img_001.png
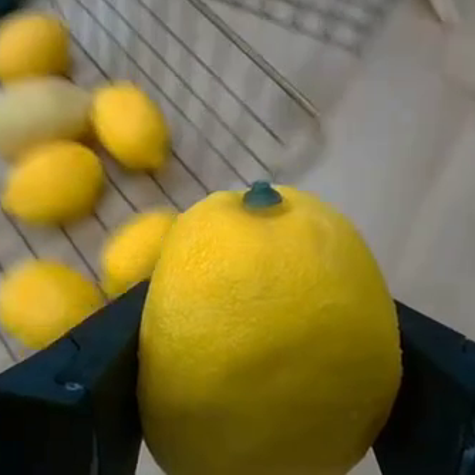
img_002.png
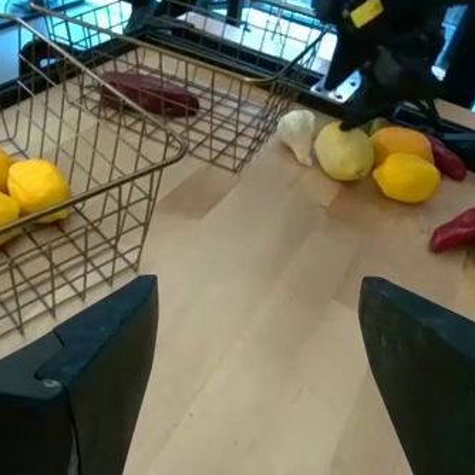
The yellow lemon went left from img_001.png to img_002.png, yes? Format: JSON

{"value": "no"}

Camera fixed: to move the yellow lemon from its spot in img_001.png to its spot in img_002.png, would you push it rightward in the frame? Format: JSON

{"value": "yes"}

